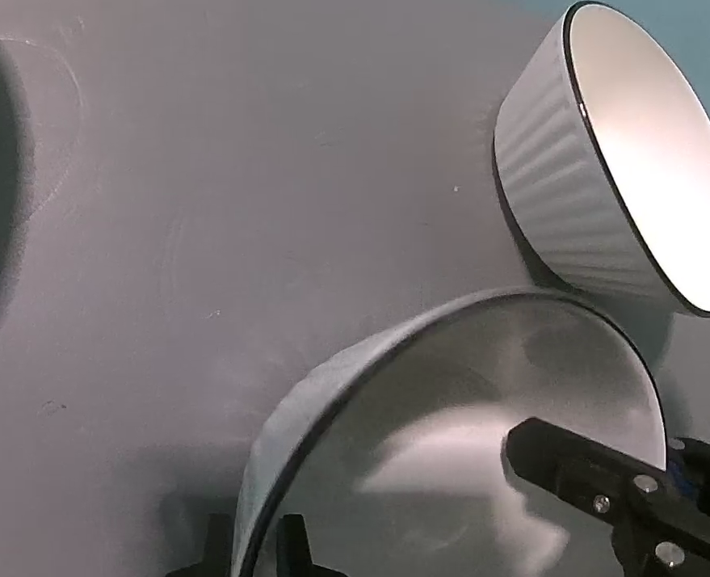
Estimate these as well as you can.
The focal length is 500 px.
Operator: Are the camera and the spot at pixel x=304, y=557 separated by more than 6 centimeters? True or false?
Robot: true
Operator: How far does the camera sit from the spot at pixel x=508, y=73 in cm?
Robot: 18.7 centimeters
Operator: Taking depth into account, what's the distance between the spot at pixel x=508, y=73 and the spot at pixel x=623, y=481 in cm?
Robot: 15.8 centimeters
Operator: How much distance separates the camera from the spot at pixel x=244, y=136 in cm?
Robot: 13.5 centimeters
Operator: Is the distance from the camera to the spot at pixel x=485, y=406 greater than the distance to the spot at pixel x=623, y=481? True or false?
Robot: true
